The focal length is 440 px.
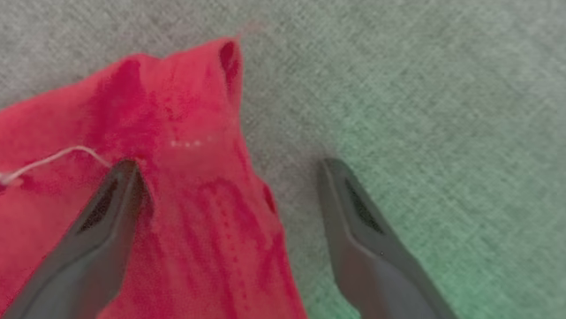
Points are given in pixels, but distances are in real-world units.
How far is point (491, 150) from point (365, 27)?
4.4 cm

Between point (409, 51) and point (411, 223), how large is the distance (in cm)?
4.4

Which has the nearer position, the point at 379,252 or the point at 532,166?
the point at 379,252

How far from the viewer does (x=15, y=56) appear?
10.5cm

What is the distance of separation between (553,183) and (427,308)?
2.60 inches

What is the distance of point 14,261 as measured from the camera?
0.100 m

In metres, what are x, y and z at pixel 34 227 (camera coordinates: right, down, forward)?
(-0.059, 0.017, 0.101)

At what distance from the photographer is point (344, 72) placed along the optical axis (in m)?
0.114

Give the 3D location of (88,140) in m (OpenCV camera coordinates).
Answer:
(-0.046, -0.004, 0.099)

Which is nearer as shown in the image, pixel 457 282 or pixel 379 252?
pixel 379 252

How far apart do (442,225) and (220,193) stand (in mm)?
58

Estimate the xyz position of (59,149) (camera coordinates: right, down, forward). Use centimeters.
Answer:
(-5.4, -0.2, 10.0)

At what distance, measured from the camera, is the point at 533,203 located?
12.2 centimetres

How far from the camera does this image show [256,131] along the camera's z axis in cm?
11.3

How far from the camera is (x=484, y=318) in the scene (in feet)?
0.411

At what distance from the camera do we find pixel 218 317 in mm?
109

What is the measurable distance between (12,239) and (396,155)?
97 millimetres

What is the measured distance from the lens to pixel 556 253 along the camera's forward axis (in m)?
0.124

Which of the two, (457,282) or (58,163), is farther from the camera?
(457,282)

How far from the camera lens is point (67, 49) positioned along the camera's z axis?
106mm

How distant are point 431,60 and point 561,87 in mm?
33
